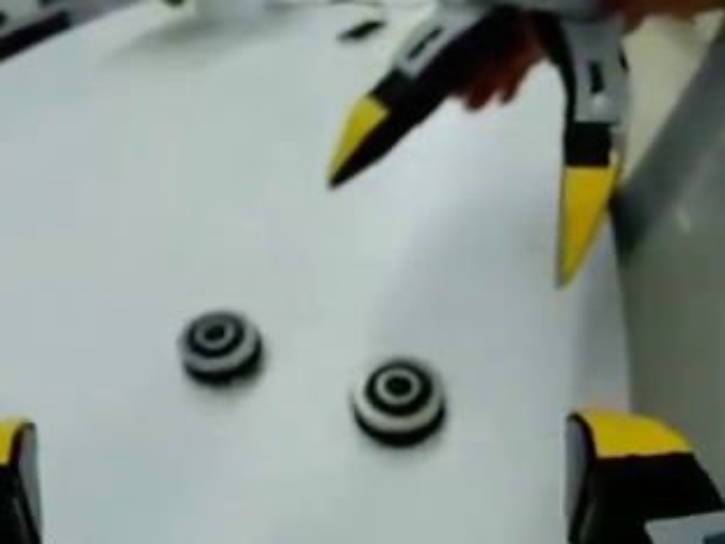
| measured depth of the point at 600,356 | 25.3 centimetres |
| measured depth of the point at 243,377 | 25.1 centimetres |
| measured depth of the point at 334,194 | 37.6 centimetres |
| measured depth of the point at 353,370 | 25.5 centimetres |
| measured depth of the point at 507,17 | 22.5 centimetres |
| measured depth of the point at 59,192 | 39.6 centimetres |
